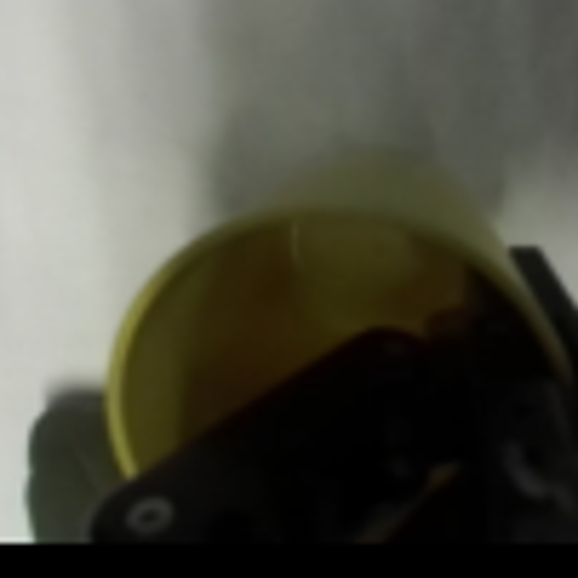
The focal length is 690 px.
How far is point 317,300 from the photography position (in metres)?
0.189

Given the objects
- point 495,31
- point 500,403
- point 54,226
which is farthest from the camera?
point 54,226

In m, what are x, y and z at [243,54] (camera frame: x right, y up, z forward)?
(-0.012, 0.060, 0.175)

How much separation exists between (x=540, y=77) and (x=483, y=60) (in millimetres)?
16

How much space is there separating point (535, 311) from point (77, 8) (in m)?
0.136

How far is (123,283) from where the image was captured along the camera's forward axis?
205 mm

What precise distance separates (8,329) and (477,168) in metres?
0.140

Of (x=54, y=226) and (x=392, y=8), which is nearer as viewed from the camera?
(x=392, y=8)

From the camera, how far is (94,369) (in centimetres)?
21.7

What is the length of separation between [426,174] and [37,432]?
0.129 meters

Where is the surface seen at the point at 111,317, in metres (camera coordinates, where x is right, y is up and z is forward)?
(-0.050, -0.007, 0.210)

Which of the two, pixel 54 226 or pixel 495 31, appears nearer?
pixel 495 31

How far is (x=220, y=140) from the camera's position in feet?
0.608

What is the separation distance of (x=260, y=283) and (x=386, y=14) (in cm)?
7.5

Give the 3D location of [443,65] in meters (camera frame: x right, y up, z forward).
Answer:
(0.040, 0.058, 0.171)

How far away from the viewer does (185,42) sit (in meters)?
0.176

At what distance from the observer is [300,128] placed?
182 mm

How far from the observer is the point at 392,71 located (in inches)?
6.82

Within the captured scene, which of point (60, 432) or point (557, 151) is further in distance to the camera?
point (60, 432)

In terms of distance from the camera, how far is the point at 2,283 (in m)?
0.208

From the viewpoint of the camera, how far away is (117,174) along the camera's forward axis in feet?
0.630

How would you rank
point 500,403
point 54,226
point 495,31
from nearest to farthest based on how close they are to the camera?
1. point 500,403
2. point 495,31
3. point 54,226

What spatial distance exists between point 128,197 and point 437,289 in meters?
0.087
